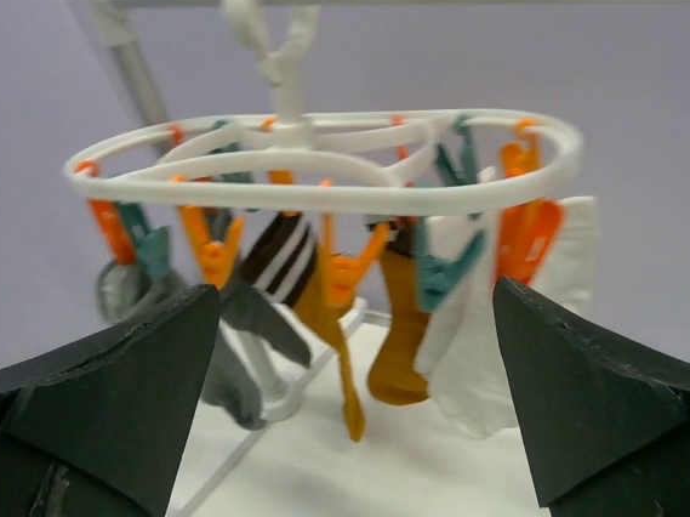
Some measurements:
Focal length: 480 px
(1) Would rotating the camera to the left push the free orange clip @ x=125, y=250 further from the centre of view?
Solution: No
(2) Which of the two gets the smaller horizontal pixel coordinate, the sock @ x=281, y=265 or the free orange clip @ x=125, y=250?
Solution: The free orange clip
